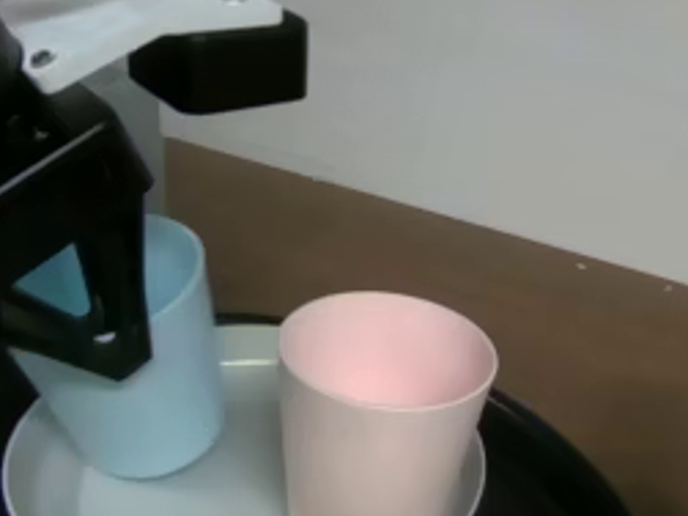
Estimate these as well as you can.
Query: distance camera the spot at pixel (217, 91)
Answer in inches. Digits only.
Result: 10.6
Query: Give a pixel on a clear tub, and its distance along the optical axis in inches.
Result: Not in this picture
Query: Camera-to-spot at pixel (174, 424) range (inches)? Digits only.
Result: 13.3
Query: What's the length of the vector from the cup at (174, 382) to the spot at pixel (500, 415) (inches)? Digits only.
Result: 6.1
